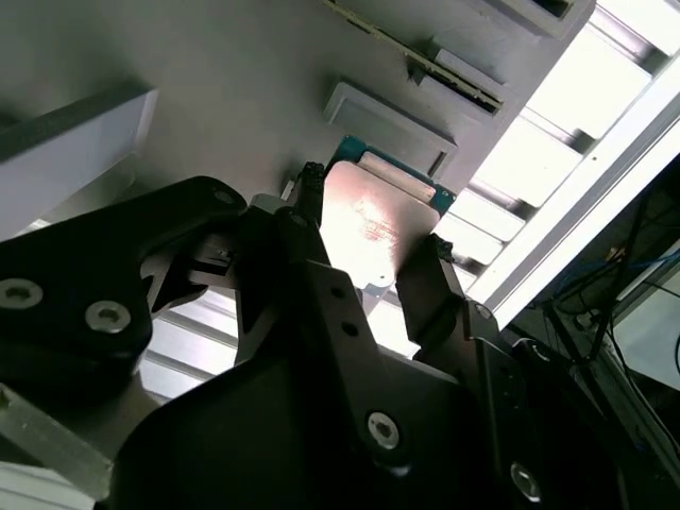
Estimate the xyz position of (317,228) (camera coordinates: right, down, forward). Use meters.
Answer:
(-0.006, -0.007, 0.115)

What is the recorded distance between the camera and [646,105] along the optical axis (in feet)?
0.600

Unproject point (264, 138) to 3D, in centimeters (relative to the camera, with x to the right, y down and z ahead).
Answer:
(-3.3, -5.2, 19.0)

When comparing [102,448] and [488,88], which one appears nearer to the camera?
[102,448]

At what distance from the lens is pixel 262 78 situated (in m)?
0.176

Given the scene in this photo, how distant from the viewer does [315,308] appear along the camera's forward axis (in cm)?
8.0

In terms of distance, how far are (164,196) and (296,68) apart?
0.102 meters

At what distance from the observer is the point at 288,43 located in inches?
6.64

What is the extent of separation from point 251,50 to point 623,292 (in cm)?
109.3

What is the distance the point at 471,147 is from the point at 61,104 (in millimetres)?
185

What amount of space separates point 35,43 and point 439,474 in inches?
8.51

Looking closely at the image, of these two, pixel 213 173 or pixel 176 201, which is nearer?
pixel 176 201

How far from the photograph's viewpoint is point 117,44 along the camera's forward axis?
0.564 ft

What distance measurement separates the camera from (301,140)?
0.190 meters

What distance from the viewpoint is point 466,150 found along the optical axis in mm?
189

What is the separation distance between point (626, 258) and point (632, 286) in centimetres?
8.1

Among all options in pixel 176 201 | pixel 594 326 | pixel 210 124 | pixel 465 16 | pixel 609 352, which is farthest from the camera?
pixel 594 326

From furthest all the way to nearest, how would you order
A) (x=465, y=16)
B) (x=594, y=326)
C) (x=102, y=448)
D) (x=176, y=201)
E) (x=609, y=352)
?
(x=594, y=326)
(x=609, y=352)
(x=465, y=16)
(x=176, y=201)
(x=102, y=448)

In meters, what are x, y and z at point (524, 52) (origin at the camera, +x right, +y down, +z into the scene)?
(0.074, -0.080, 0.166)

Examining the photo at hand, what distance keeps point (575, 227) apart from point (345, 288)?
175 mm

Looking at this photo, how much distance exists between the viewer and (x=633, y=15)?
0.165 metres

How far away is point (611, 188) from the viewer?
0.203m

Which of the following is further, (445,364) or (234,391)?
(445,364)
